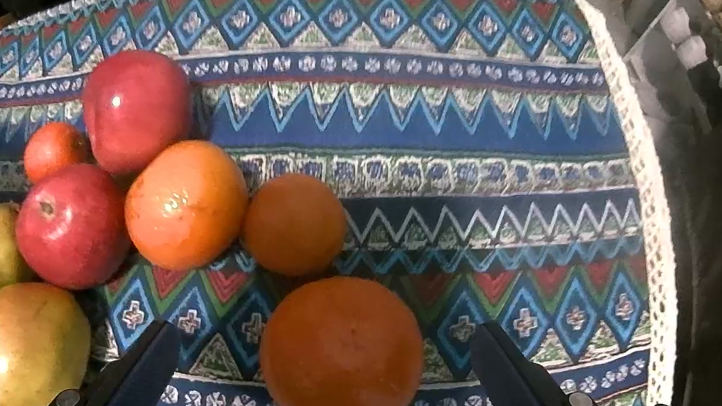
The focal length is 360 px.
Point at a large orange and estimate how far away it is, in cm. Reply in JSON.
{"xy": [294, 226], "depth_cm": 15.1}
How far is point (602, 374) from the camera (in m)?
0.144
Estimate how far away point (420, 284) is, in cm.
17.8
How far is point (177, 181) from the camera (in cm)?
13.9
